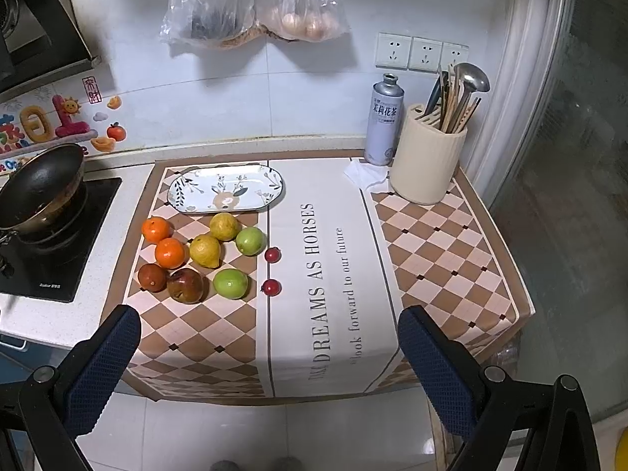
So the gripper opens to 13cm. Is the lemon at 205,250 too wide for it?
No

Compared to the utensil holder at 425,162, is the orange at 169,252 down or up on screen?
down

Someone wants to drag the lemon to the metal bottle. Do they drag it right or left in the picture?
right

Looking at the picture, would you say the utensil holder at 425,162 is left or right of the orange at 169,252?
right

